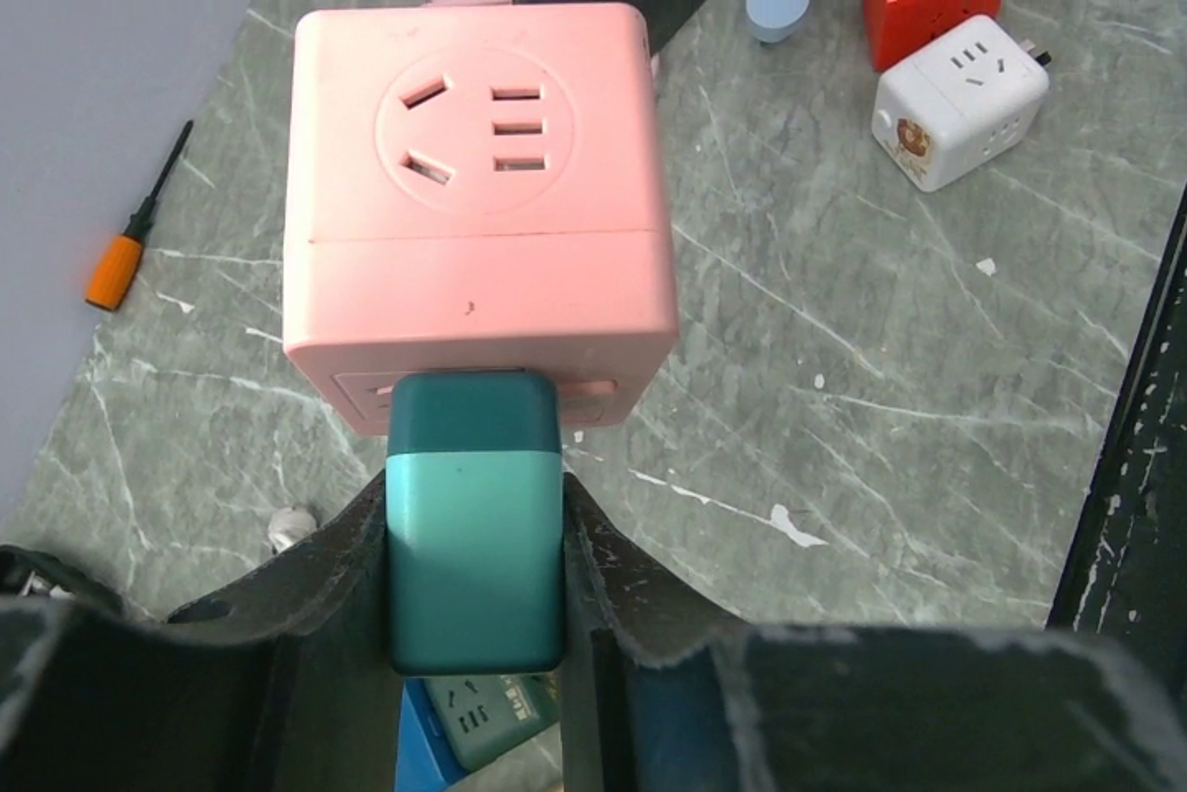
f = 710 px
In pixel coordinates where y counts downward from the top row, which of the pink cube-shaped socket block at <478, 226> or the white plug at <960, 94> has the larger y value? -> the pink cube-shaped socket block
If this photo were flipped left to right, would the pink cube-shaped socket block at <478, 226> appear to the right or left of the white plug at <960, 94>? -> right
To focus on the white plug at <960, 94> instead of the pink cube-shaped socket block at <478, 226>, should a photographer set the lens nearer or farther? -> farther
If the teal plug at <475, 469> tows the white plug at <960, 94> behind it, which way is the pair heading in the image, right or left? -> left
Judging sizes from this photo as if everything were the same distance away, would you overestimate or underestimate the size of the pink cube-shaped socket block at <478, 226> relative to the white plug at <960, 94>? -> overestimate
